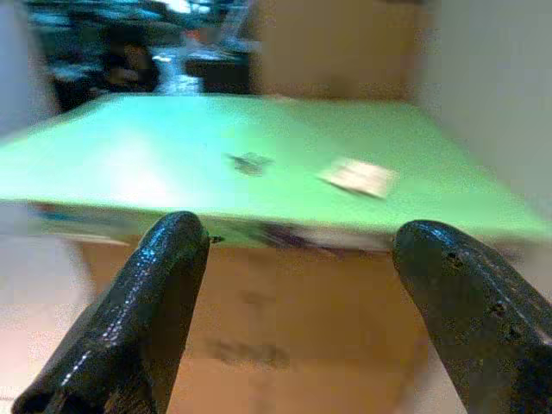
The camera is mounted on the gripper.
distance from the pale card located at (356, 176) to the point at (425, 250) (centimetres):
31.0
